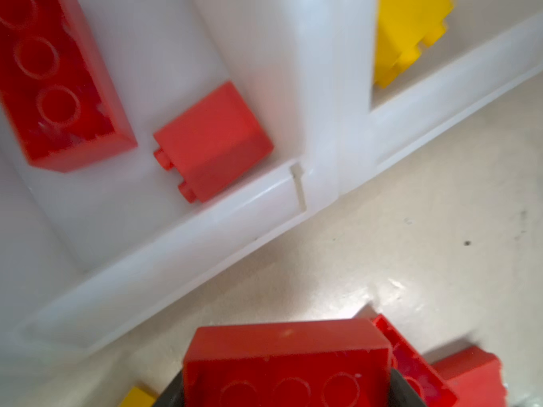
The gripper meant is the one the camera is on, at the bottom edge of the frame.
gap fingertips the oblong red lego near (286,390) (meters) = 0.017
